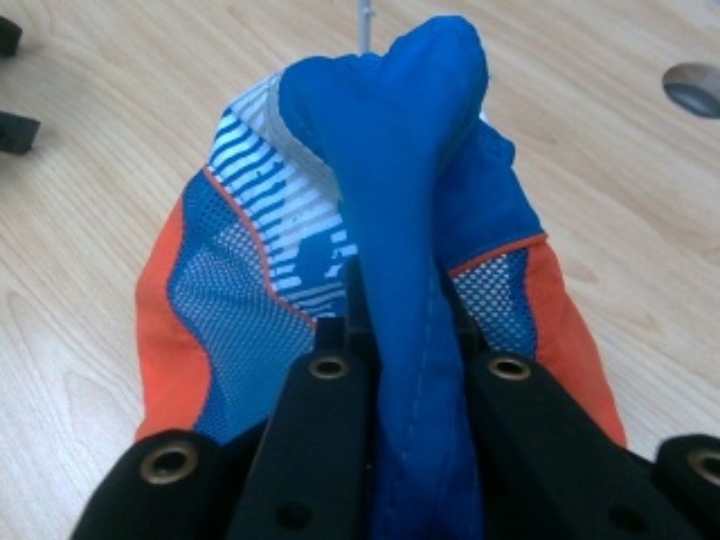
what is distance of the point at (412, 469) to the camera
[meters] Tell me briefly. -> Maybe 0.070 meters.
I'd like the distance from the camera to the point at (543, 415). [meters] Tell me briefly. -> Approximately 0.063 meters.
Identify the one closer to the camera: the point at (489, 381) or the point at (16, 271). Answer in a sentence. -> The point at (489, 381) is the nearer one.
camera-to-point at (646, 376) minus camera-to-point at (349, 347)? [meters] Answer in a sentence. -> The point at (646, 376) is 0.155 meters farther back.
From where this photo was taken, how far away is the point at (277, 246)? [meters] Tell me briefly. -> About 0.123 meters from the camera.
